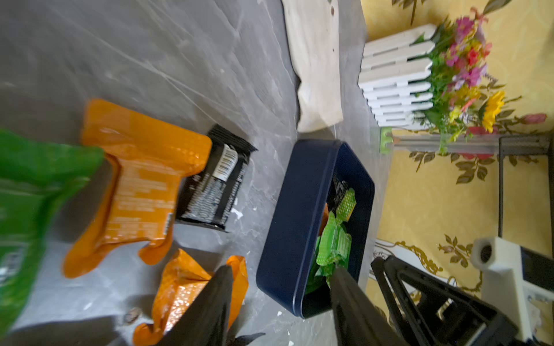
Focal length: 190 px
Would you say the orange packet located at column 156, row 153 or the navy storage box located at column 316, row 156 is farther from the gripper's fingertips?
navy storage box
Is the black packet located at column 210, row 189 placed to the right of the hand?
Nope.
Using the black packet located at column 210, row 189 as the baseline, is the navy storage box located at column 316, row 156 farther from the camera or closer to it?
farther
